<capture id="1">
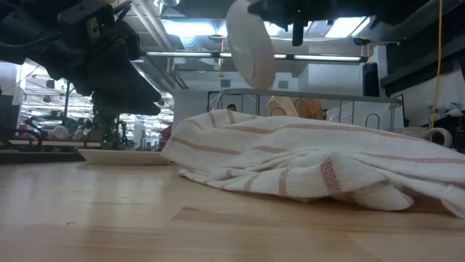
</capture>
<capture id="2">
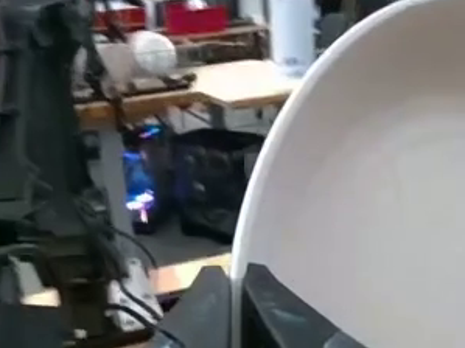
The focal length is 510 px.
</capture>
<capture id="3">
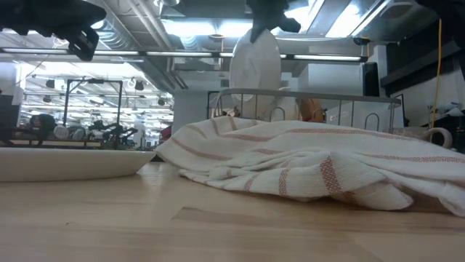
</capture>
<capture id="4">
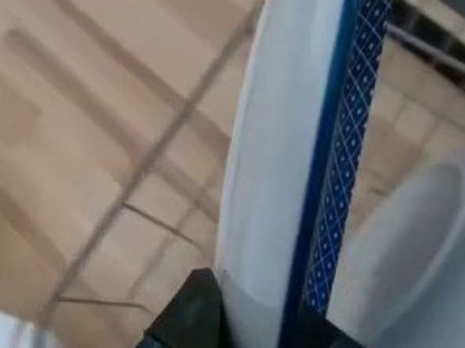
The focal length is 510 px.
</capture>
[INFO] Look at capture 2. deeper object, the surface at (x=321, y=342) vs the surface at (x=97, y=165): surface at (x=97, y=165)
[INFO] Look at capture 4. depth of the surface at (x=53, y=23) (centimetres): 44.2
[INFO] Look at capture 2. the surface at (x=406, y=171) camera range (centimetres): 14.5
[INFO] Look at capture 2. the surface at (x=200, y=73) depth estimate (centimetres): 263.1
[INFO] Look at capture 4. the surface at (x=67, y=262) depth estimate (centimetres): 40.0
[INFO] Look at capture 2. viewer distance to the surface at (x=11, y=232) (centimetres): 37.9
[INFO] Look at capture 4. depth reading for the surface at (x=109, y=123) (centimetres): 42.1
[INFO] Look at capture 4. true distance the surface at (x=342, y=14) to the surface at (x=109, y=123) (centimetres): 36.8
